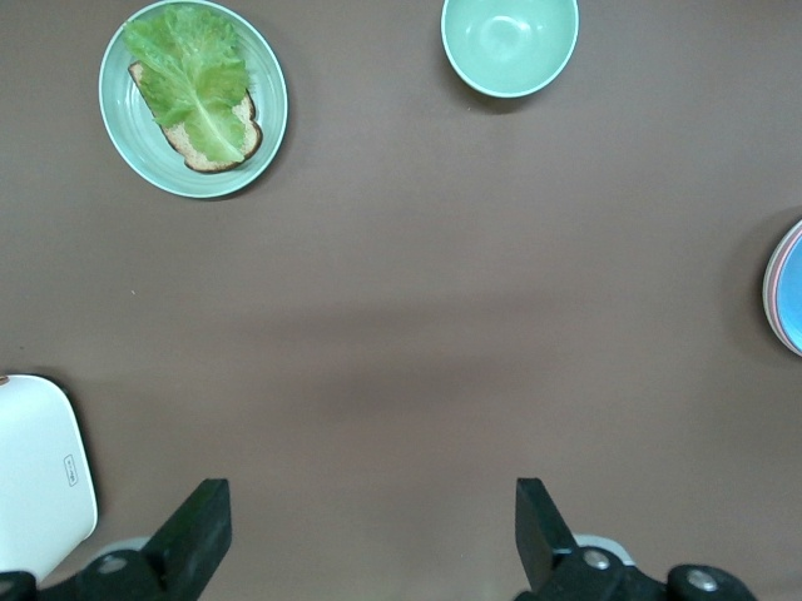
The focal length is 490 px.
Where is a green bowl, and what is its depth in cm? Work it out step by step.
Location: (508, 46)
Edge pixels: (445, 48), (573, 48)
Apparent size = 573 − 445 = 128 px
Real size ≈ 13.0 cm
Distance = focal length × real size / apparent size = 490 × 13.0 / 128 = 49.8 cm
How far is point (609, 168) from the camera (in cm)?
54.8
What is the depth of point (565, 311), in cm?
58.2
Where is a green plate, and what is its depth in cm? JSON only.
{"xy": [140, 143], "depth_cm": 53.0}
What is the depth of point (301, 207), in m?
0.556
